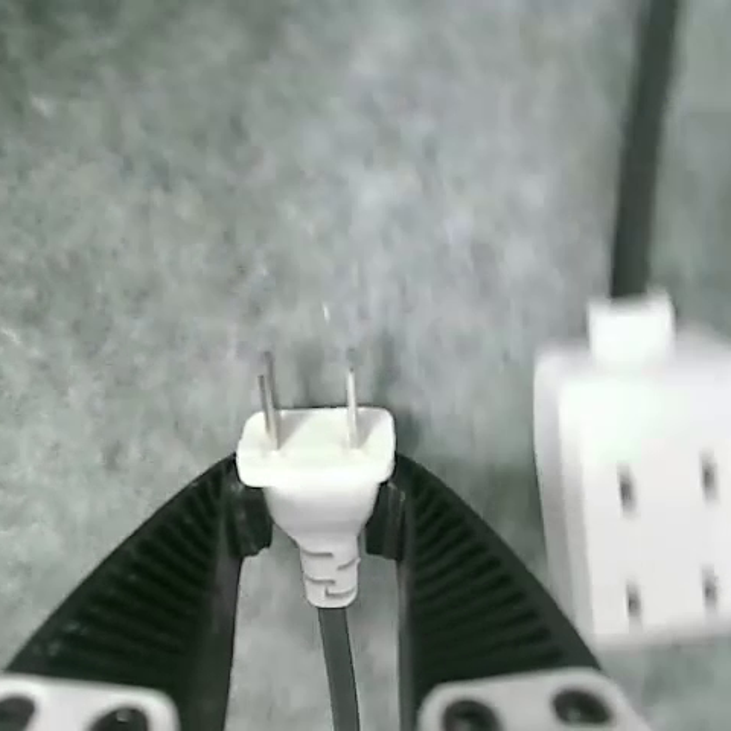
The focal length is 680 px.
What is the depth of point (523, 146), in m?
0.10
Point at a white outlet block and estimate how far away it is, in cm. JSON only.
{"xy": [651, 485], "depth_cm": 10.3}
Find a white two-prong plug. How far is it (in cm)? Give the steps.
Pixel: (314, 454)
Edges: (237, 461), (376, 502)
Size in the image = √((376 − 237)² + (502 − 461)²) = 145 px
Actual size ≈ 2.3 cm
Distance = focal length × actual size / size in the image = 680 × 2.3 / 145 = 10.8 cm
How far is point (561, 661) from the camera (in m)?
0.08
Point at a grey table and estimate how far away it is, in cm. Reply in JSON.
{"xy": [31, 227], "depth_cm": 10.5}
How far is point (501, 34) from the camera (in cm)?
9.2
